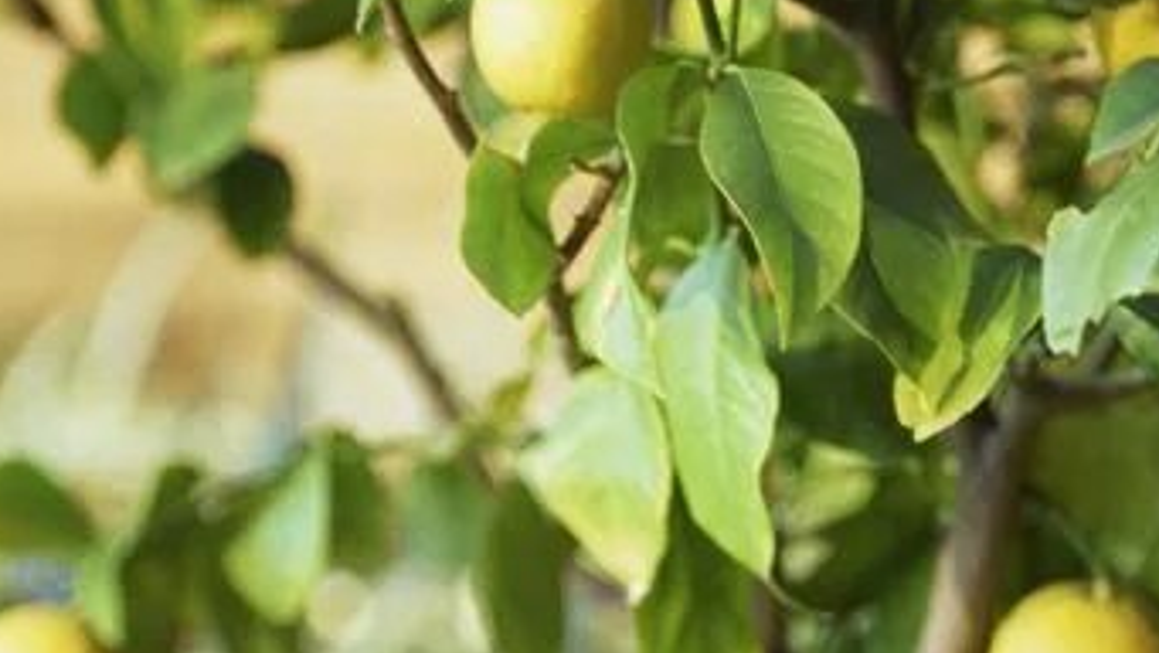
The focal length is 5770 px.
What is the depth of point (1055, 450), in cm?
179.4
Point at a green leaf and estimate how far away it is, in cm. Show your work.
Location: (722, 403)
Endpoints: (705, 249), (749, 569)
Span in the image = sqrt((749 - 705)**2 + (569 - 249)**2) = 323 px
Real span ~ 8.3 cm
Depth = focal length * real span / span in the image = 5770 * 8.3 / 323 = 148.3 cm
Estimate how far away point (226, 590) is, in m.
1.875
